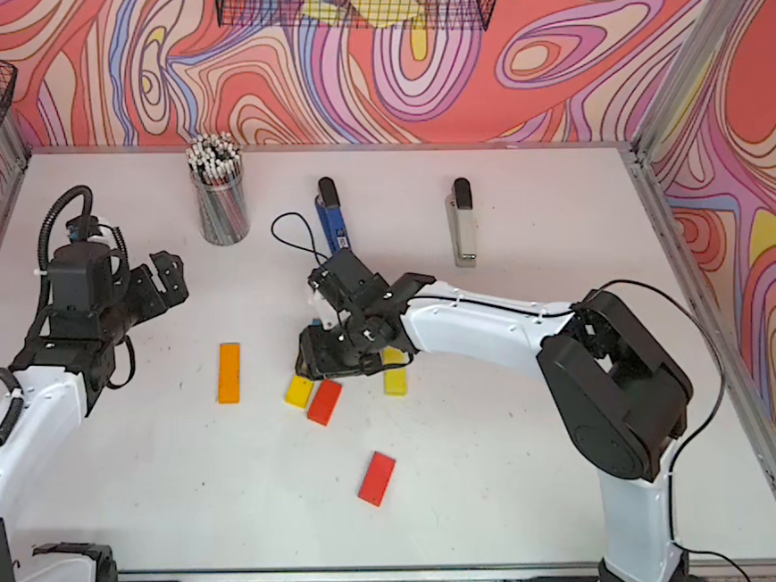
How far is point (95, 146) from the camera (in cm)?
126.7
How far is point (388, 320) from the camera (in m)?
0.687
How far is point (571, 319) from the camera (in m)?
0.551
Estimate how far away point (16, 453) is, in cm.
49.6
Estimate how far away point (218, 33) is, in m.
1.096
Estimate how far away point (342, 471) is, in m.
0.859
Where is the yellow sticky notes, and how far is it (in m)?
(388, 6), 0.929 m
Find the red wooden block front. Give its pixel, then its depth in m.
(372, 489), 0.838 m
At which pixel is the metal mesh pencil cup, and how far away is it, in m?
(216, 162), 0.956 m
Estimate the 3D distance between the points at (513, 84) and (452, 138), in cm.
15.2
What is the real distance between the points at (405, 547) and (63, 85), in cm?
90.6
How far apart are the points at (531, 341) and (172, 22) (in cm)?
78.5
